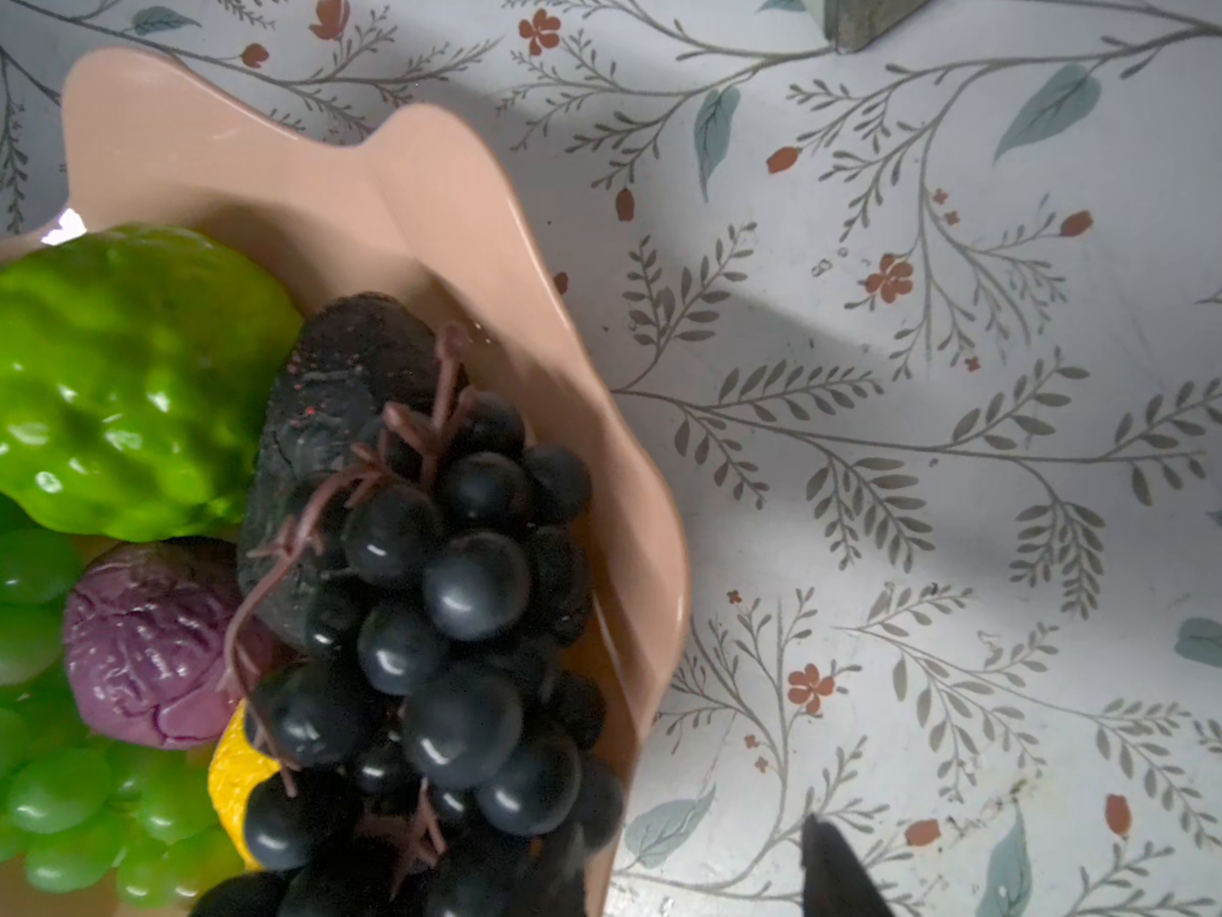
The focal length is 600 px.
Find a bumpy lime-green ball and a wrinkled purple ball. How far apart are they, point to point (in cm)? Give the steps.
Bumpy lime-green ball: pixel (116, 345), depth ≈ 12.8 cm
Wrinkled purple ball: pixel (151, 603), depth ≈ 14.8 cm
Offset across the image ≈ 5.5 cm
Depth offset = 14.8 - 12.8 = 2.0 cm
Straight-line distance = √(offset across the image² + depth offset²) = √(5.5² + 2.0²) = 5.9 cm
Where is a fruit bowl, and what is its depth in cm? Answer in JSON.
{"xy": [391, 215], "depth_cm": 14.6}
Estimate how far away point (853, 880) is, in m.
0.077
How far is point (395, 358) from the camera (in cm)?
13.6
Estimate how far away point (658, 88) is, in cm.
19.0
